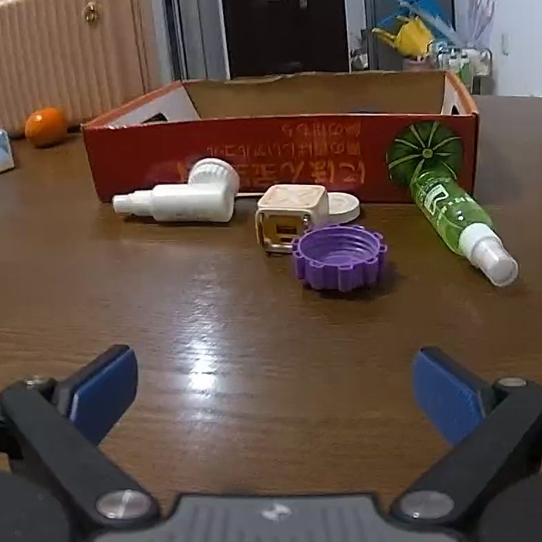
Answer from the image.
Which direction, left or right, must x grow across the image so that the green bottle located at (460,217) gets a larger x than the white bottle located at (179,202)?
right
If a gripper meant to grasp the leftmost of the charger or the white bottle located at (179,202) in the image slipped onto the other one, which did it end up grasping?
the charger
If sunlight bounced off a mirror at the purple cap located at (338,258) and landed on the green bottle located at (460,217), which way in the frame would the reflected light travel, right or left?
right
